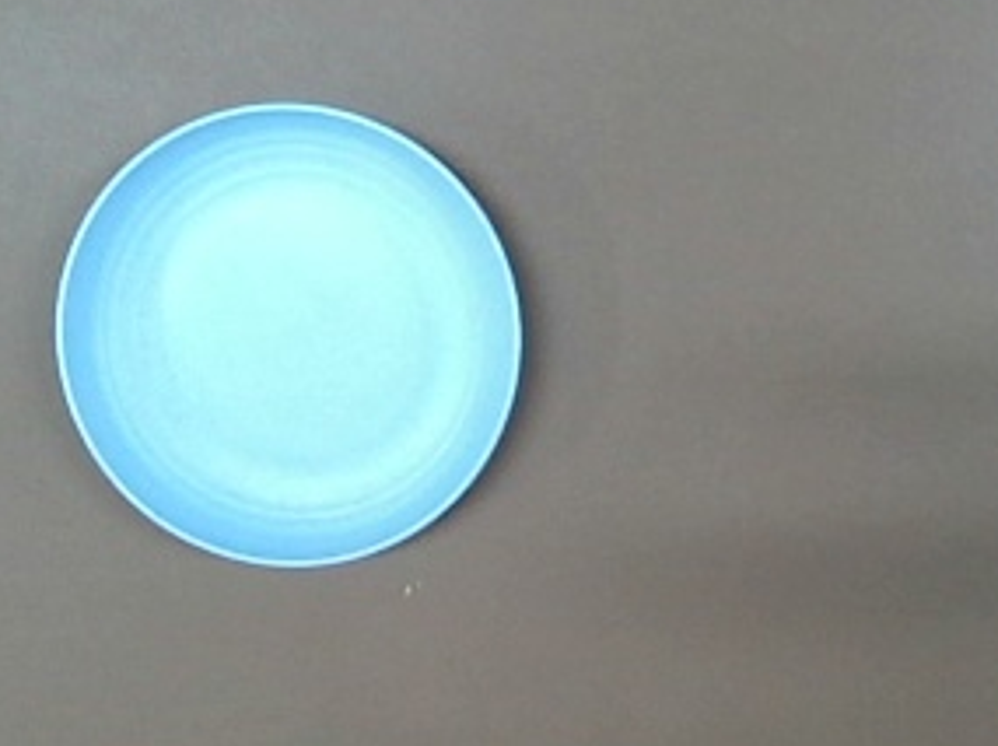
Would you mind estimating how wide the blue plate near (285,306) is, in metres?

Approximately 0.199 m.

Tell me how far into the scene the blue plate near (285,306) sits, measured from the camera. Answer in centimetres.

The depth is 59.1 cm.

